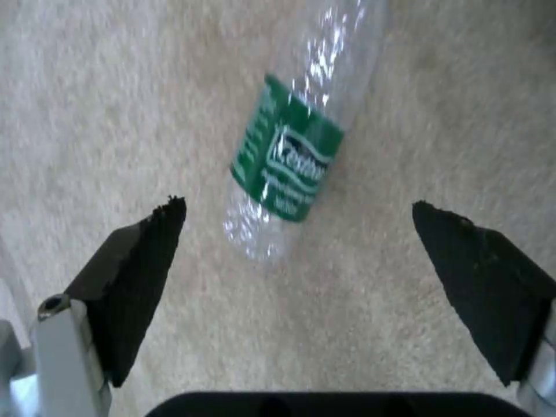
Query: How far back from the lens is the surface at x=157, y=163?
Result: approx. 29.4 cm
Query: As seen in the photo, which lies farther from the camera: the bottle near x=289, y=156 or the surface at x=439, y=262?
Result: the bottle near x=289, y=156
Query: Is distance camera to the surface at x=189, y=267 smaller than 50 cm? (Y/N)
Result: Y
